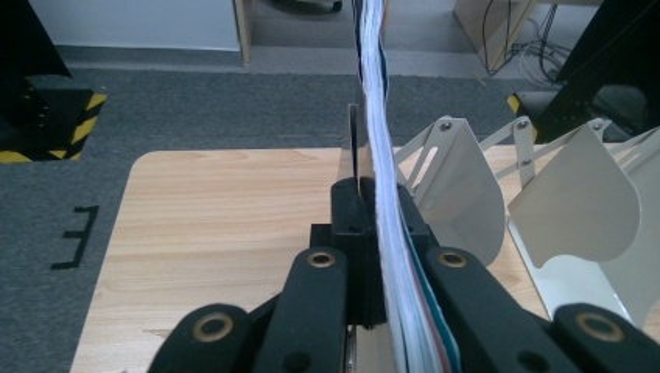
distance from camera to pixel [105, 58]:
56.5in.
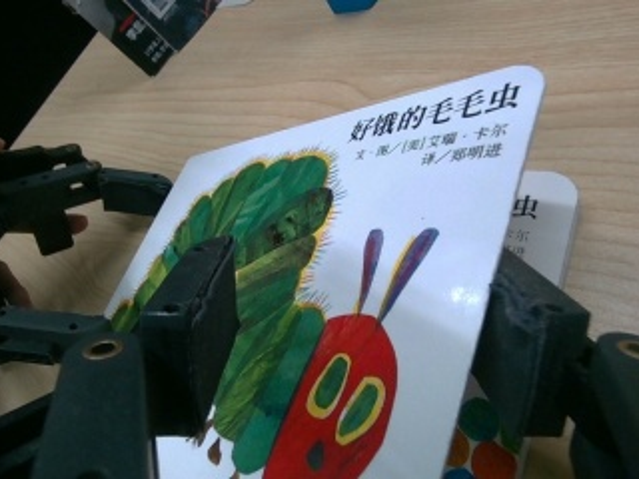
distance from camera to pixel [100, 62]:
17.2in.
